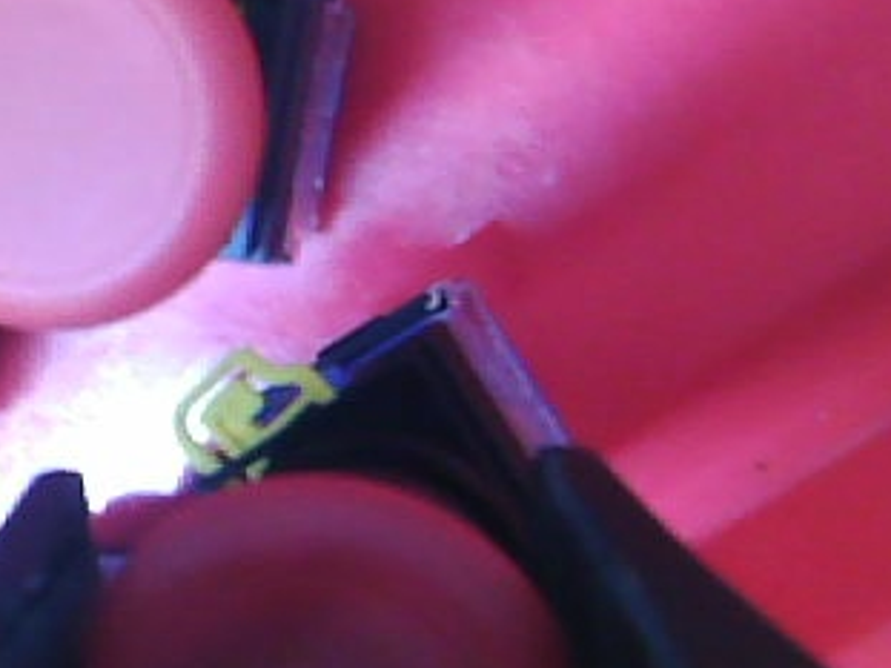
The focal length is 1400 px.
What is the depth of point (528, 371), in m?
0.182
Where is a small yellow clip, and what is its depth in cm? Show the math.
Pixel: (247, 399)
Endpoints: (196, 465), (291, 366)
Apparent size = √((291 - 196)² + (465 - 366)²) = 137 px
Actual size ≈ 1.3 cm
Distance from the camera = focal length × actual size / apparent size = 1400 × 1.3 / 137 = 13.3 cm
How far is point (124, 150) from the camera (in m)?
0.122
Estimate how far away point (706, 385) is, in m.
0.189
